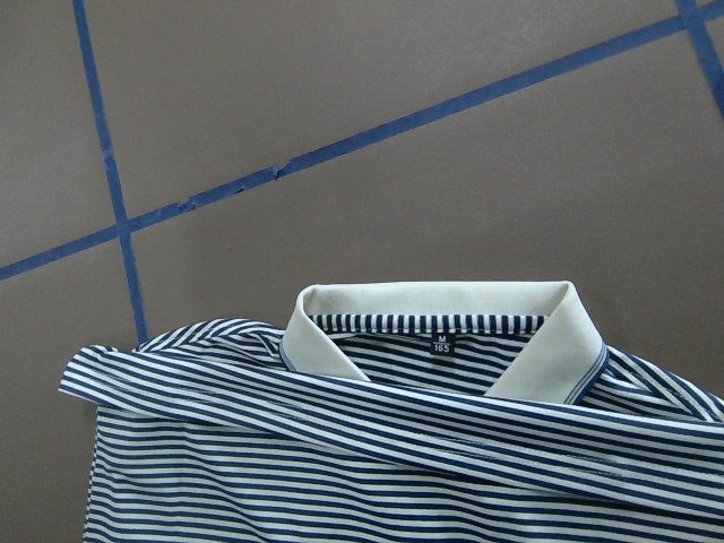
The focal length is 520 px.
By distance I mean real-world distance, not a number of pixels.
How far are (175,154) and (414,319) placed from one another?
214mm

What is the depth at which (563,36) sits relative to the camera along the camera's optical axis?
1.041 ft

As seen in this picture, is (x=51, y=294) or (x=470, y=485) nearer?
(x=470, y=485)

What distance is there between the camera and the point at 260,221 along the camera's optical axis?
1.162ft

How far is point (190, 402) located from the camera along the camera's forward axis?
31.1 centimetres

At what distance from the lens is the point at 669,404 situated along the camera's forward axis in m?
0.26

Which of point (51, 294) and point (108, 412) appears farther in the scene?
point (51, 294)

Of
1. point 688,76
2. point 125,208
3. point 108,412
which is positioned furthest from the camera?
point 125,208

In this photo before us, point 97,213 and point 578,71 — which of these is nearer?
point 578,71

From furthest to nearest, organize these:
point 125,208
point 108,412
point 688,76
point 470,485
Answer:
point 125,208 > point 108,412 > point 688,76 > point 470,485

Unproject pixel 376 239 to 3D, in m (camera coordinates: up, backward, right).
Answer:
(0.019, -0.333, 0.008)

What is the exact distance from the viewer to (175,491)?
1.038 feet

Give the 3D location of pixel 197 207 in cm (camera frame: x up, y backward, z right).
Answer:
(4.4, -36.8, -11.7)

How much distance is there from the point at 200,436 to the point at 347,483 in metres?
0.09

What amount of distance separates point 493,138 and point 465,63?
0.05 meters

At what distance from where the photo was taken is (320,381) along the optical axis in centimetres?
29.2

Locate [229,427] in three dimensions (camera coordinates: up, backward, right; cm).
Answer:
(-9.2, -30.6, -7.9)

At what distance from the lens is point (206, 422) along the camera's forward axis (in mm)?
309

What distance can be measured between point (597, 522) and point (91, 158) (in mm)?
407

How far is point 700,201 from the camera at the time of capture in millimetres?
288

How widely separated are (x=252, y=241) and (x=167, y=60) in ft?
0.52

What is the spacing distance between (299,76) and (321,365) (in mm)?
199

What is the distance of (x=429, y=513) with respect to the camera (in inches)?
10.82
